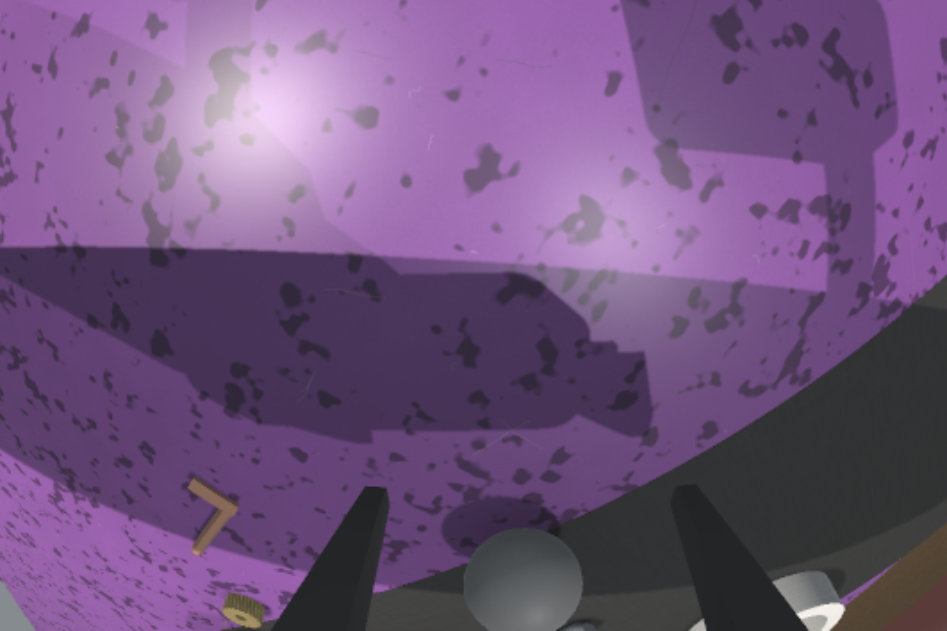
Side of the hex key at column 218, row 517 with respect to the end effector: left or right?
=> The hex key at column 218, row 517? left.
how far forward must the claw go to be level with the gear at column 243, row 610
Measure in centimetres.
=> 1.0 cm ahead.
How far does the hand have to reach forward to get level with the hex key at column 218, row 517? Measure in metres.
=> 0.013 m forward.
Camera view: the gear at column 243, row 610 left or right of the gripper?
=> Looks like left.
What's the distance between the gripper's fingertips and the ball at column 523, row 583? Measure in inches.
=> The fingertips are 1.2 in from the ball at column 523, row 583.
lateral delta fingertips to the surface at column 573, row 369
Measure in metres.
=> Something like 0.011 m right.
